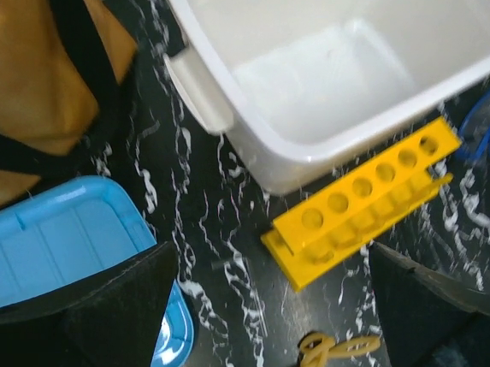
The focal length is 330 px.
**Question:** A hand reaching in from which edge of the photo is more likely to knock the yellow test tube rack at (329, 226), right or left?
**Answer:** right

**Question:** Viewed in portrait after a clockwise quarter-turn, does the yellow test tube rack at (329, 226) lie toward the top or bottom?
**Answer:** bottom

